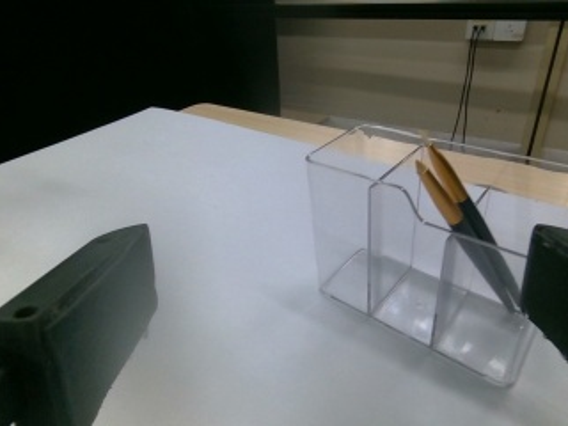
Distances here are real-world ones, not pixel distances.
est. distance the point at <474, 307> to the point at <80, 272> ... 17.3cm
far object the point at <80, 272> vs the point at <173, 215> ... The point at <173, 215>
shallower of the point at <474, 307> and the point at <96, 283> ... The point at <96, 283>
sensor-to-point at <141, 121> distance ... 62.4cm
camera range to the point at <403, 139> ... 22.8cm
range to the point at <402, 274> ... 20.2cm
